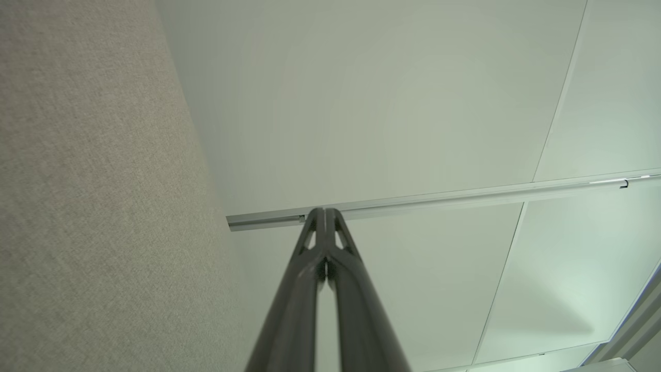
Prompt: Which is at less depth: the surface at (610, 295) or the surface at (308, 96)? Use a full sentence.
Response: Of the two, the surface at (610, 295) and the surface at (308, 96), the one nearest the camera is the surface at (308, 96).

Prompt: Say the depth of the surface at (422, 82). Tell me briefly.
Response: The surface at (422, 82) sits 653 mm from the camera.

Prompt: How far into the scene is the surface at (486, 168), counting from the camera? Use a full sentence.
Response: From the viewpoint of this photo, the surface at (486, 168) is 782 mm away.

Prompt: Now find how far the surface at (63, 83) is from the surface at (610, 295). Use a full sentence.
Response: The surface at (610, 295) and the surface at (63, 83) sit about 1992 mm from each other.

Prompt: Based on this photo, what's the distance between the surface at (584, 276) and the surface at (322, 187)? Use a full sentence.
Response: The distance separating the surface at (584, 276) and the surface at (322, 187) is roughly 1286 mm.

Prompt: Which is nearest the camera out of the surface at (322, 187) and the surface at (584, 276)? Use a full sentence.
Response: Comparing the surface at (322, 187) with the surface at (584, 276), the nearer to the camera is the surface at (322, 187).

